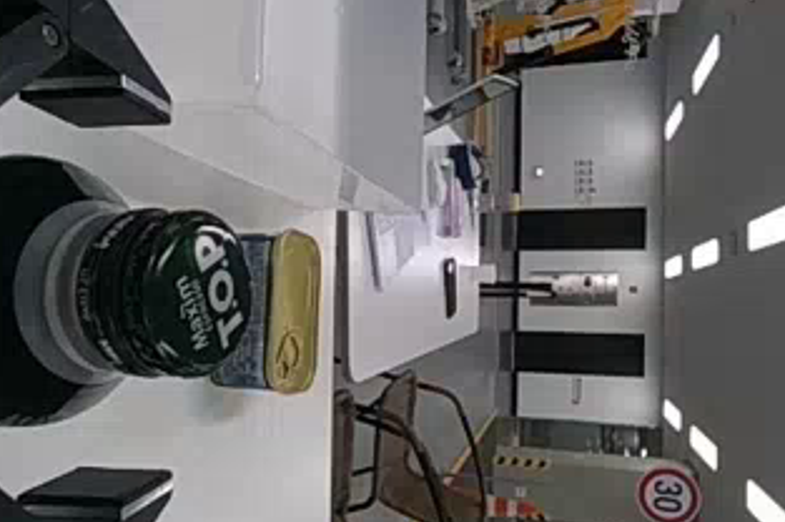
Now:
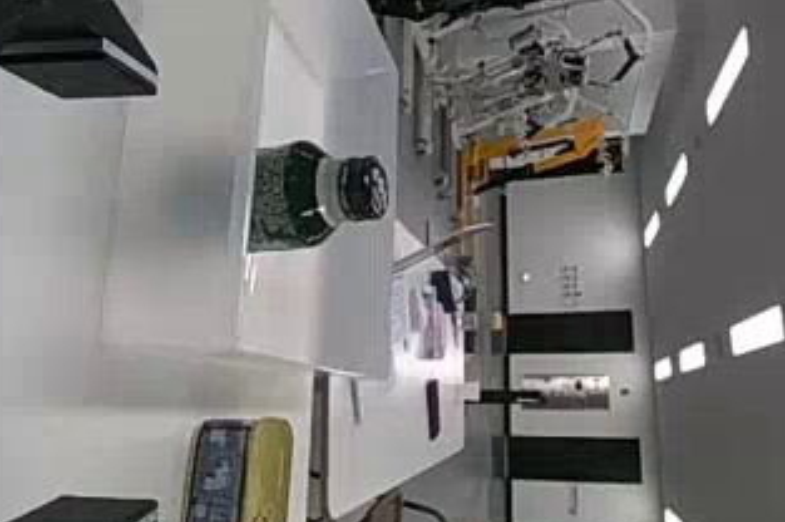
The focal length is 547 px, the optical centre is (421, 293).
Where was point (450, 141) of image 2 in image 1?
[464, 18]
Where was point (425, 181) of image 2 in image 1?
[438, 64]
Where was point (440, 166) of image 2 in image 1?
[454, 47]
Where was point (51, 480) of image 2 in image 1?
hidden
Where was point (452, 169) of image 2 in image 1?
[466, 50]
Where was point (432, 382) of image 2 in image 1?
[449, 261]
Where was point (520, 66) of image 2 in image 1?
out of view
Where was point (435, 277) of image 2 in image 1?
[452, 150]
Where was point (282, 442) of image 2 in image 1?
[309, 261]
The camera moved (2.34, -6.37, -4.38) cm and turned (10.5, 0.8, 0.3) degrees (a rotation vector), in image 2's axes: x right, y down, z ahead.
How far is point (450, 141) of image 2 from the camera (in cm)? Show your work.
In image 1: (464, 18)
Lens distortion: small
Without the rotation = (464, 18) rotated by (-10.5, -0.8, -0.3) degrees = (452, 134)
Shift in y = 134 - 141 = -7 px, too small to triangulate
Depth by eye ≈ 521.5 cm
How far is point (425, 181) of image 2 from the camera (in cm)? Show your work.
In image 1: (438, 64)
Lens distortion: small
Without the rotation = (438, 64) rotated by (-10.5, -0.8, -0.3) degrees = (429, 175)
Shift in y = 175 - 181 = -6 px, too small to triangulate
Depth by eye ≈ 435.8 cm
